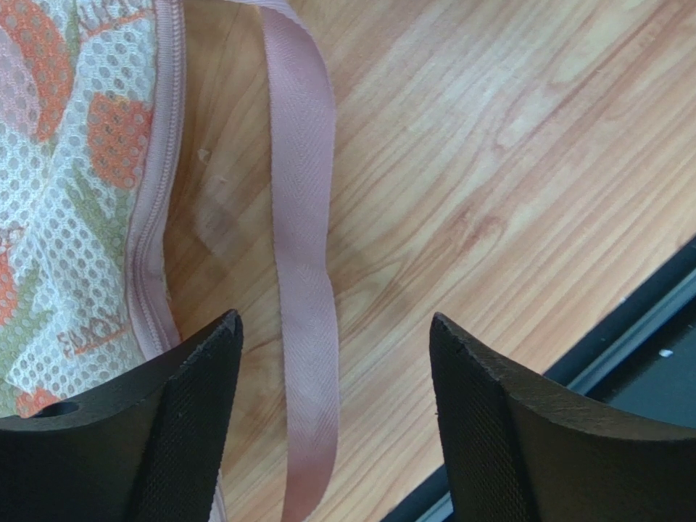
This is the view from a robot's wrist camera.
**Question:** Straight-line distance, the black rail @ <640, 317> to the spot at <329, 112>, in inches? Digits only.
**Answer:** 5.3

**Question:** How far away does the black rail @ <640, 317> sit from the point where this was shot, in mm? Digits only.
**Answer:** 174

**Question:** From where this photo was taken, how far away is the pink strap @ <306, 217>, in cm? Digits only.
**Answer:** 15.9

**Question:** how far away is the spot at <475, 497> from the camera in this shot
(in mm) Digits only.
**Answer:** 99

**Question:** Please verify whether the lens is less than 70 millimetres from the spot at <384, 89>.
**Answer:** nope

